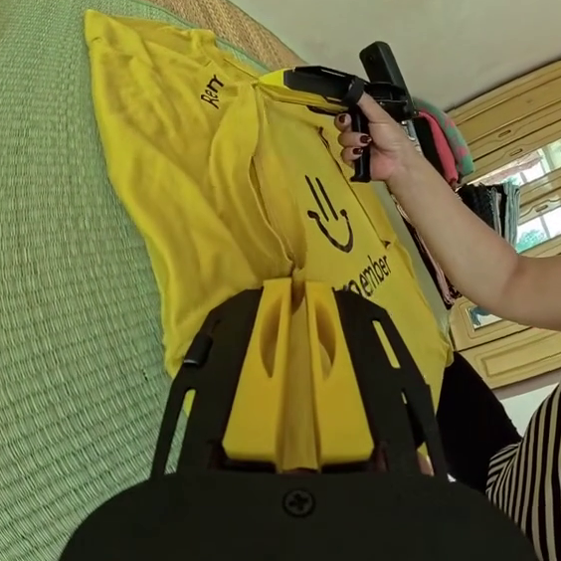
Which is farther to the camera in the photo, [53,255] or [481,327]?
[481,327]

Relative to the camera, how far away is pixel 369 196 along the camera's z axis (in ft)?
2.876

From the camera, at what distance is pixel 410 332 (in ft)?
2.241

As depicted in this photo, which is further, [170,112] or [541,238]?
[541,238]

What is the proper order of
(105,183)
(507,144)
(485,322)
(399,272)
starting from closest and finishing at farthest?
(105,183)
(399,272)
(507,144)
(485,322)

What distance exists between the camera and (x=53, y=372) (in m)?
0.147

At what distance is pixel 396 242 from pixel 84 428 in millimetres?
942

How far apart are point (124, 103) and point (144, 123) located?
37 mm

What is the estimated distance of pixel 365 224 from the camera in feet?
2.406

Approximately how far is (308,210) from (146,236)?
13.31 inches

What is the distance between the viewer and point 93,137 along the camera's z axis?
0.229 m

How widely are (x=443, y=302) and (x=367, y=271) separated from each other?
89.0 centimetres

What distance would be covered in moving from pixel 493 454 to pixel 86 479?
0.984 m

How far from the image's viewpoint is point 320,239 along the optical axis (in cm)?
49.5

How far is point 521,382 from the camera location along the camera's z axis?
6.707 ft

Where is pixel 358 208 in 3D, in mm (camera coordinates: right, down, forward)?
(214, -200, 744)

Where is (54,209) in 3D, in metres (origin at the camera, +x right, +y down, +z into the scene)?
(-0.186, -0.059, 0.183)

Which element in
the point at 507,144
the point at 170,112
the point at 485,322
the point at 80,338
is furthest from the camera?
the point at 485,322

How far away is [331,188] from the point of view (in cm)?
64.6

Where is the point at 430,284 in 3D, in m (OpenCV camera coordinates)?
(0.678, 0.017, 1.161)

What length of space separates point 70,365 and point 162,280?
97mm

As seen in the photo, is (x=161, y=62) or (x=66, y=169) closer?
(x=66, y=169)

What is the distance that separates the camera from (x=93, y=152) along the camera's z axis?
22.5cm
